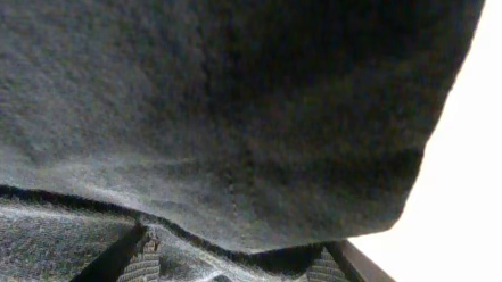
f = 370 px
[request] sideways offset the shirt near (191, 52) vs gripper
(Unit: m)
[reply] From here, 0.006 metres left.
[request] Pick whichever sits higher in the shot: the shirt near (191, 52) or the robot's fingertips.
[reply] The shirt near (191, 52) is higher in the shot.
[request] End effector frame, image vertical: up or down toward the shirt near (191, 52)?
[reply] Move up in the image.
